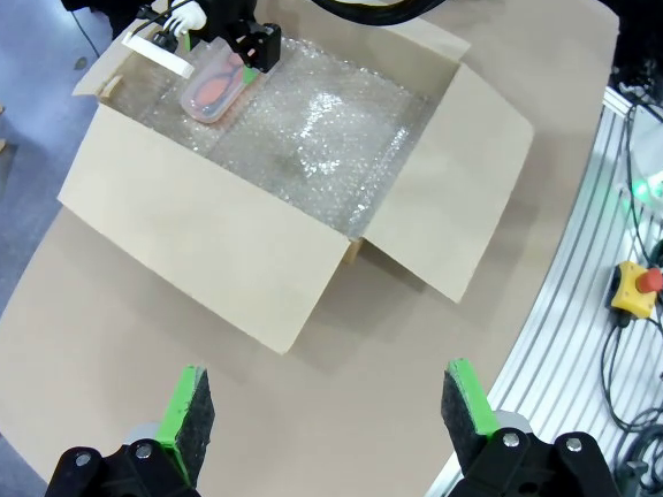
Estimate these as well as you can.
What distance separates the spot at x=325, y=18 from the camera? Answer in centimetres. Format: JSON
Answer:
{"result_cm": 48.8}
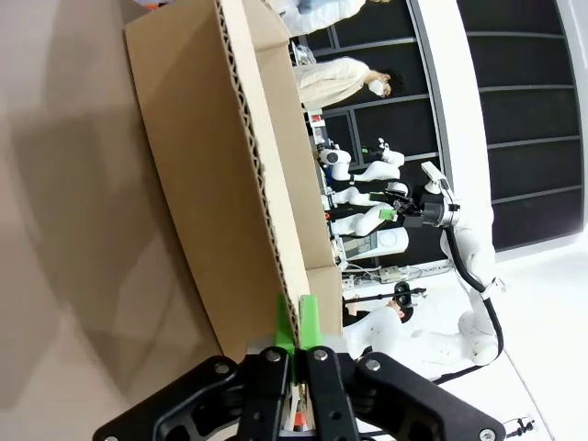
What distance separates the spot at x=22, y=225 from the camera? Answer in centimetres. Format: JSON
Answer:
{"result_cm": 11.7}
